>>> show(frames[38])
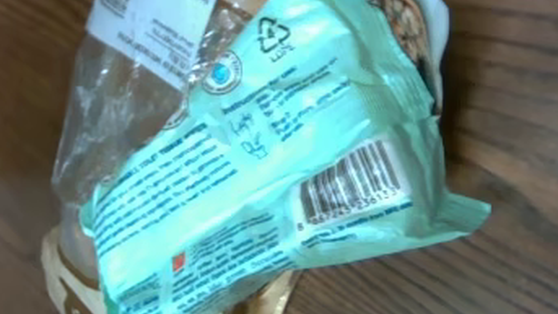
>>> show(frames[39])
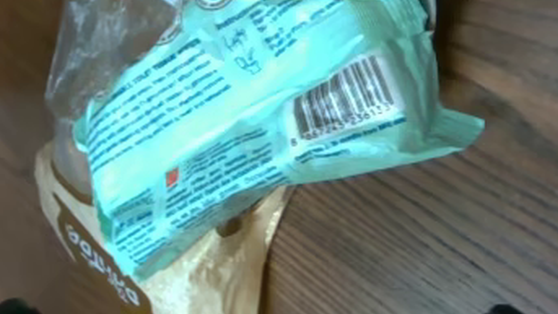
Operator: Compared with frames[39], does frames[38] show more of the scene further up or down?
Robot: Up.
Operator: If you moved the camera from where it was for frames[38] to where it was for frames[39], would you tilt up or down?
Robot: Down.
